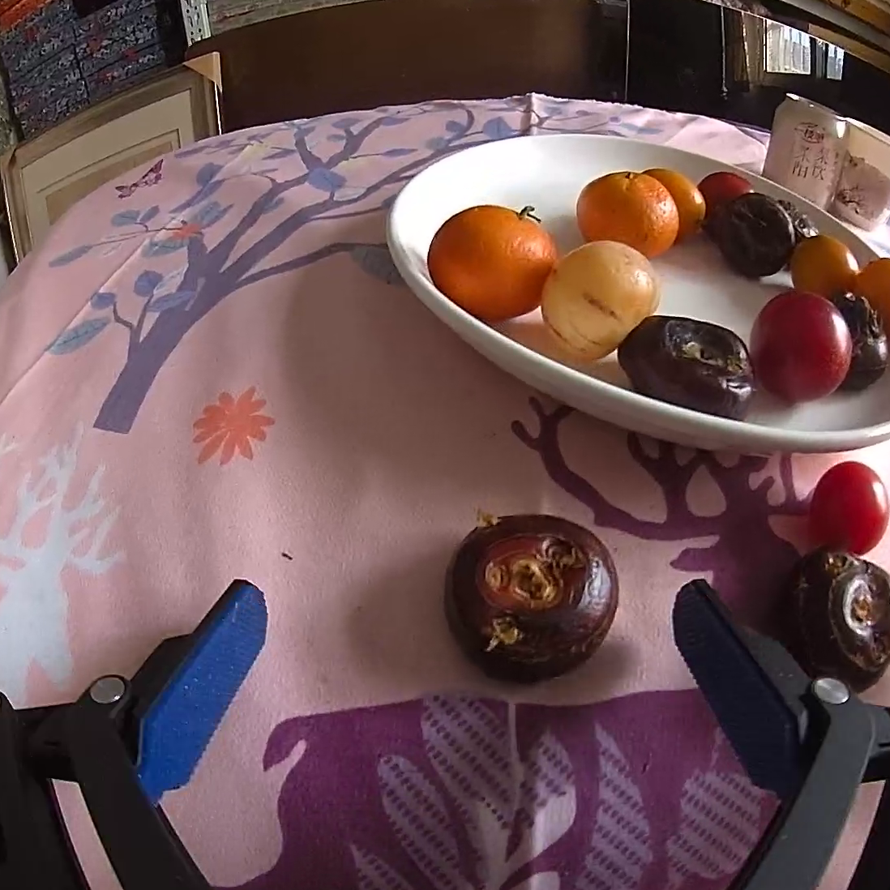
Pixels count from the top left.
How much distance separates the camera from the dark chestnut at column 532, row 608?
10.4 cm

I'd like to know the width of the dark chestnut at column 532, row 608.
4.0 cm

